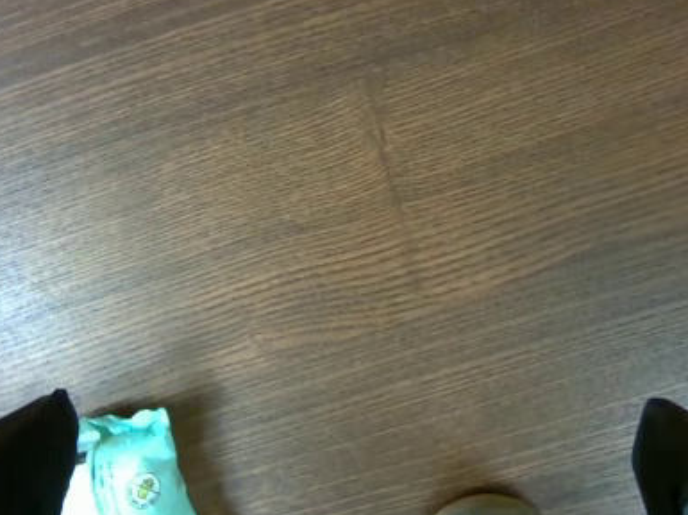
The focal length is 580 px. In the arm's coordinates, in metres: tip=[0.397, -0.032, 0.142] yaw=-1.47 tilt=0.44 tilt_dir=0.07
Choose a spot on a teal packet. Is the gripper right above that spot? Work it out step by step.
Teal packet: at (143, 506)
Spot straight below the gripper: (352, 300)
Error right in the picture ≈ -0.077 m
Error up in the picture ≈ -0.074 m
Picture right, in the arm's axes = (cos(yaw), sin(yaw)) = (cos(-1.47), sin(-1.47)) = (0.101, -0.995)
Picture up, in the arm's axes = (-sin(yaw), cos(yaw)) = (0.995, 0.101)
Move = error right · picture right + error up · picture up = -0.077 · (0.101, -0.995) + (-0.074) · (0.995, 0.101) = (-0.081, 0.069) m
New position = tip + move = (0.397, -0.032) + (-0.081, 0.069) = (0.316, 0.037) m
Distance to move = √((-0.081)² + 0.069²) = 0.106 m
Lined up (within 0.02 m)? 0.106 ≥ 0.02, so no
